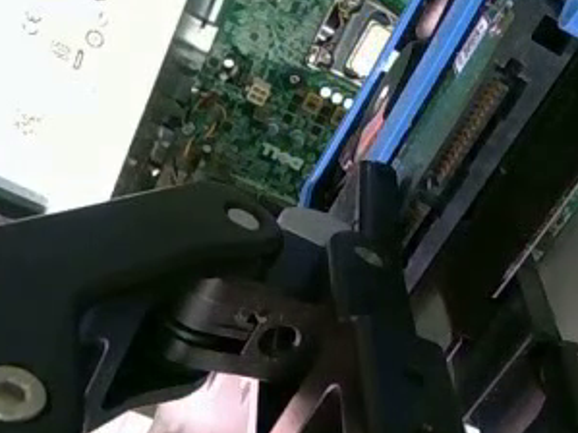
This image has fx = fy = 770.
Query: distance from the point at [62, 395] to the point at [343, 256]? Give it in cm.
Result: 5.1 cm.
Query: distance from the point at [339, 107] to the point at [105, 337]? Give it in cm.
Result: 36.6 cm.
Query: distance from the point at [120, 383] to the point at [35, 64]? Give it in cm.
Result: 23.5 cm.
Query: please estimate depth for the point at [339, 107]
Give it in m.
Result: 0.449 m.
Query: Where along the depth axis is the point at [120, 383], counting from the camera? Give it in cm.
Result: 10.2 cm.
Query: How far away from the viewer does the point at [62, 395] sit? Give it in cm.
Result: 7.3 cm.
